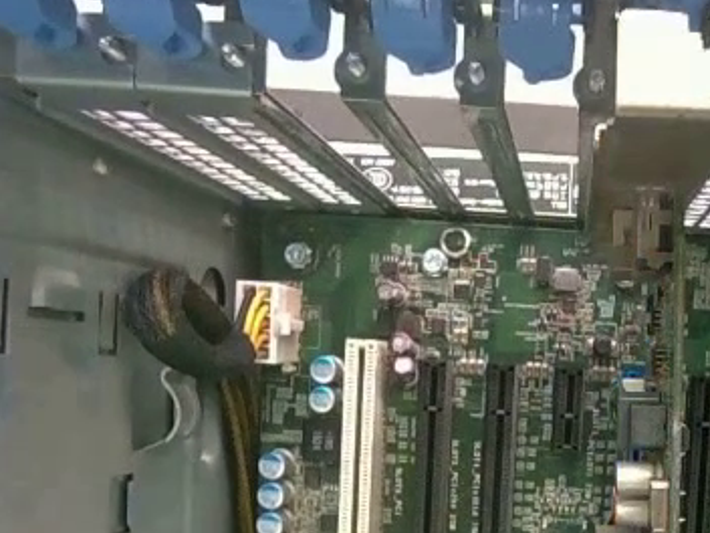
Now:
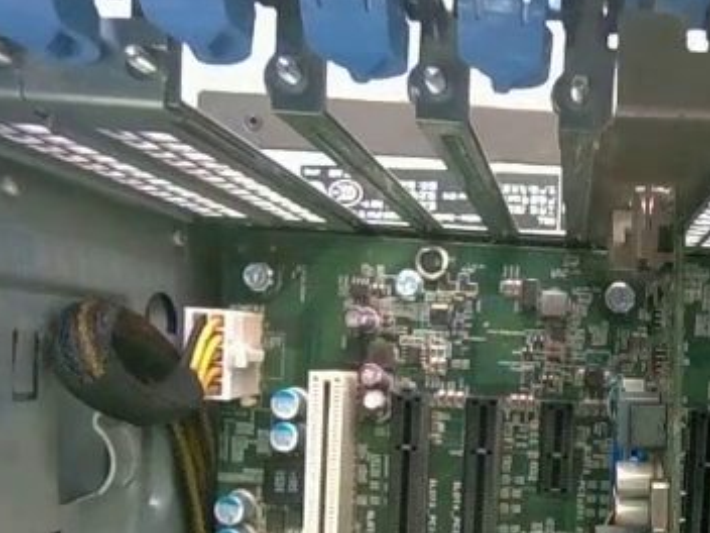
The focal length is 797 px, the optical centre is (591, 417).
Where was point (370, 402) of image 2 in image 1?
[400, 368]
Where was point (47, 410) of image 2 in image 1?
[123, 365]
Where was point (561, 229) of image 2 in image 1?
[572, 212]
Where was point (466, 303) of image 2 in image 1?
[486, 279]
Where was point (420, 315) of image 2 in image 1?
[444, 290]
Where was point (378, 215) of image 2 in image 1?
[406, 199]
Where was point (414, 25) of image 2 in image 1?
[460, 28]
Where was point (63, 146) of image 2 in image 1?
[150, 131]
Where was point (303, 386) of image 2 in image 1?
[338, 354]
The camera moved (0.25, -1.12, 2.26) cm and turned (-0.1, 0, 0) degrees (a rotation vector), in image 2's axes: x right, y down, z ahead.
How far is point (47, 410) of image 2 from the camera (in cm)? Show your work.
Match in image 1: (123, 365)
Lens distortion: too large to triangulate
Depth ~ 16.1 cm
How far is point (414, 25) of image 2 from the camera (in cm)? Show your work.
Match in image 1: (460, 28)
Lens distortion: small
Corrected for the turn = (460, 28) rotated by (0.1, 0, 0) degrees = (460, 26)
Parallax in x = 460 - 414 = 46 px
Pixels from centre = 460 - 591 = -131 px
Depth = (focal length * move right - pixels from centre * move ahead) / parallax = (797 * 0.25 - (-131) * 2.26) / 46 = (199.25 - (-296.06)) / 46 = 495.31 / 46 = 10.8 cm
